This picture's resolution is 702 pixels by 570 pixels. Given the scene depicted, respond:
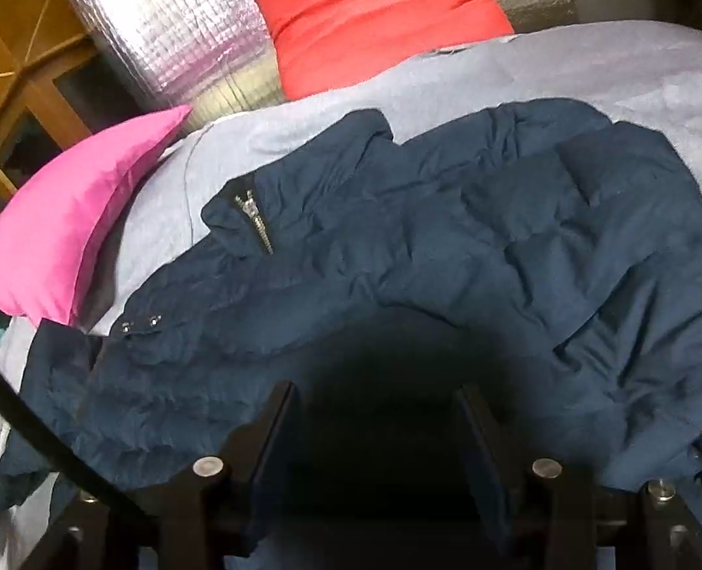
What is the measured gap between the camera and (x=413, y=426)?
15.0 centimetres

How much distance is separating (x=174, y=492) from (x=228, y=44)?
0.917 meters

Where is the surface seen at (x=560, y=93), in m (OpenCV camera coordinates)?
(0.179, -0.166, 0.282)

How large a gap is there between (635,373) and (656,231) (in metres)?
0.059

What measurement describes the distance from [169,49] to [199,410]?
34.01 inches

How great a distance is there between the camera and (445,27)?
1.613 ft

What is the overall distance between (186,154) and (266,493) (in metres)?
0.539

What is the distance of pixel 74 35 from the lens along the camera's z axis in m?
0.656

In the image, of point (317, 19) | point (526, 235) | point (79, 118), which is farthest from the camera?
point (79, 118)

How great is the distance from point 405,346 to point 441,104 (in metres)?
0.285

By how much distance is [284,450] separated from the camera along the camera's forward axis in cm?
10.1

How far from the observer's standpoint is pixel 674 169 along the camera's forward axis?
0.442 feet

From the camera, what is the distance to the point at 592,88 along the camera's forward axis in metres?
0.268

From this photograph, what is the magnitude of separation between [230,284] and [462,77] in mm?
327

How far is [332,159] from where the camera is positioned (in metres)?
0.286

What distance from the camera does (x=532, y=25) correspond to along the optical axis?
60.3cm

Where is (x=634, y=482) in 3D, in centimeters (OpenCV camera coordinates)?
(9.3, 6.6, 9.6)

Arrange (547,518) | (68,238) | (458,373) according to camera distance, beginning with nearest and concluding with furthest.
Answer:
(547,518) → (458,373) → (68,238)

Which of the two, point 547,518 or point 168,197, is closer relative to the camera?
point 547,518

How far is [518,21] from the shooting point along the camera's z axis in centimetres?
60.3

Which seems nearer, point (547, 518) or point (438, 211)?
point (547, 518)

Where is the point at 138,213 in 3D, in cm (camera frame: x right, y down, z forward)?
(-29.6, -9.8, 49.5)

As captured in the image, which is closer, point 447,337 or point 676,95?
point 447,337
